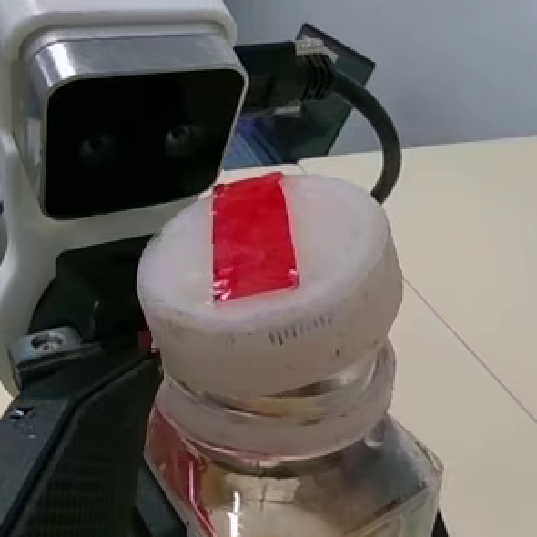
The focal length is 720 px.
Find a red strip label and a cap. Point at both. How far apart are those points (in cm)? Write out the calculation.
Red strip label: at (253, 255), depth: about 11.1 cm
Cap: at (281, 339), depth: about 9.7 cm
Offset across the image: about 1.3 cm
Depth offset = 11.1 - 9.7 = 1.4 cm
Straight-line distance = sqrt(offset across the image^2 + depth offset^2) = sqrt(1.3^2 + 1.4^2) = 1.9 cm
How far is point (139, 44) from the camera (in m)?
0.126
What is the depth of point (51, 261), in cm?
15.2
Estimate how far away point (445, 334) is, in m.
0.497
